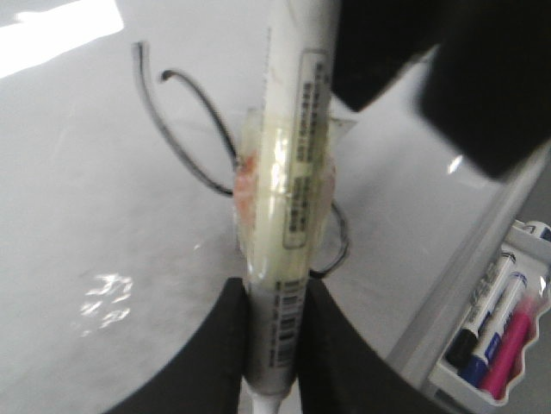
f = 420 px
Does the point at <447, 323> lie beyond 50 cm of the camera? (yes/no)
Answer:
no
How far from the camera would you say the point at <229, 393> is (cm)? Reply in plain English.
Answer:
Along the camera's viewing axis, the point at <229, 393> is 6.6 cm out.
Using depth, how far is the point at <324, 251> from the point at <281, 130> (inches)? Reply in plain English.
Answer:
The 3D distance between the point at <324, 251> and the point at <281, 130> comes to 4.9 in.
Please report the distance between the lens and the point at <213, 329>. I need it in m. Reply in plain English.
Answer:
In camera coordinates, the point at <213, 329> has a depth of 0.086 m.
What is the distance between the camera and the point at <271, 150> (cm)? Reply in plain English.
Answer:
The distance from the camera to the point at <271, 150> is 7.9 cm.
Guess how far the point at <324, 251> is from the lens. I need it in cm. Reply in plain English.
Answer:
The distance from the camera to the point at <324, 251> is 19.2 cm.
